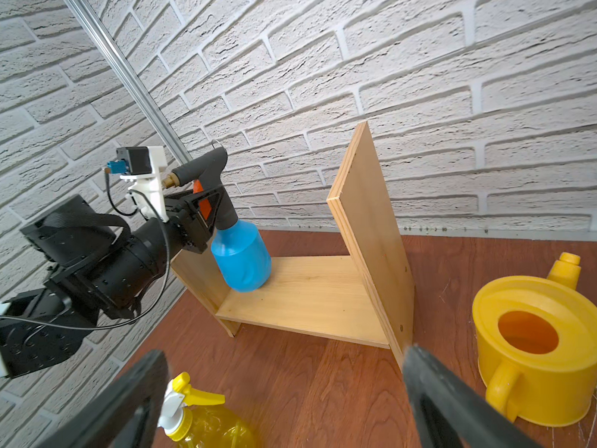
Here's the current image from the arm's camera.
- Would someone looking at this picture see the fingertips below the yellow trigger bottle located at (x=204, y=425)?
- No
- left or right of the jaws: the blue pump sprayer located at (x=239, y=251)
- Left
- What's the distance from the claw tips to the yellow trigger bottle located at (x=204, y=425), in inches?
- About 13.0 inches
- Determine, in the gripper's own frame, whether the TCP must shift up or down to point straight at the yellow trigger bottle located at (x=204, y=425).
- Down
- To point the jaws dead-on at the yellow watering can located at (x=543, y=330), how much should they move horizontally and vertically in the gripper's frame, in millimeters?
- 248 millimeters to the right; 111 millimeters down
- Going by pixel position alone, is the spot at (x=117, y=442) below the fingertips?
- Yes
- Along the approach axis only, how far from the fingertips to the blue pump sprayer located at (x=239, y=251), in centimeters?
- About 30.9 centimeters
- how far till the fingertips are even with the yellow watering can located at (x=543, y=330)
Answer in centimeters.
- About 11.4 centimeters
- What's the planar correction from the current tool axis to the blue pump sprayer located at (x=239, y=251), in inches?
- 3.5 inches to the left; 6.1 inches down
